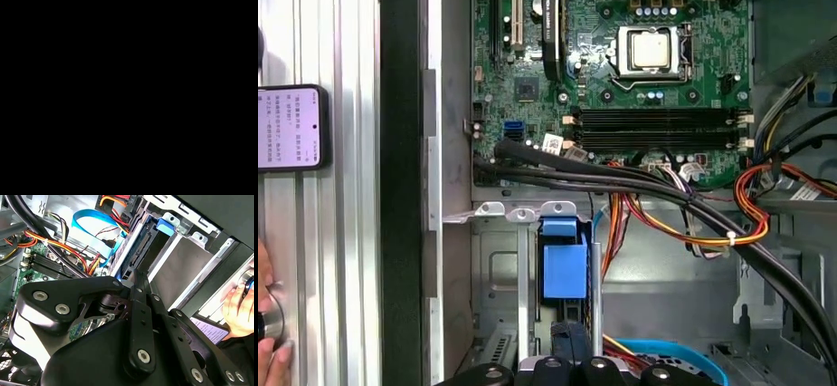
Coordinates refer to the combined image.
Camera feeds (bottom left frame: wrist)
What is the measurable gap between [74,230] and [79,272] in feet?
0.483

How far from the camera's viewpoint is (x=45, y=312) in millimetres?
66

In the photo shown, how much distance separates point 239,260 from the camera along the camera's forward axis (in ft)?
0.490

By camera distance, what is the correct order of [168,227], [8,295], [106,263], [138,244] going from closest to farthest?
[168,227] < [138,244] < [106,263] < [8,295]

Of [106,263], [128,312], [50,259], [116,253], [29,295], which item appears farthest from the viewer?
[50,259]

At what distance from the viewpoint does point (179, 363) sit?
7.1 centimetres

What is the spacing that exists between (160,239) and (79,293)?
0.346 ft

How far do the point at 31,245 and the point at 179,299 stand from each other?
0.826 feet

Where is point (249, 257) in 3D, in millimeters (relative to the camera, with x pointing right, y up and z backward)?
(117, 30, -148)

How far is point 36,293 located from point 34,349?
0.025 m

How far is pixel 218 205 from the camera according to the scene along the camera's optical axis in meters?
0.125

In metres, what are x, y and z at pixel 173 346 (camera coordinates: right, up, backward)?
(0.024, -0.029, -0.079)

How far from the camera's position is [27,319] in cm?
6.8

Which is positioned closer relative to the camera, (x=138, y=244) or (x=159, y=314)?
(x=159, y=314)

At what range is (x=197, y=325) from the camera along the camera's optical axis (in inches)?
16.49

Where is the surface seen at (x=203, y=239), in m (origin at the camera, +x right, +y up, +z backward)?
(0.075, 0.050, -0.153)

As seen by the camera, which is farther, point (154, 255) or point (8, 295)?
point (8, 295)

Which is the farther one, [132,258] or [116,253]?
[116,253]

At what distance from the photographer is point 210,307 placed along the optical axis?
405 mm

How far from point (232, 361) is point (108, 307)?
23.45 inches

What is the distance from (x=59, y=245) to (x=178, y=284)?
0.176 m

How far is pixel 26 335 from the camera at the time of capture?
0.070 metres

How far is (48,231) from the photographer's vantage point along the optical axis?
0.933ft
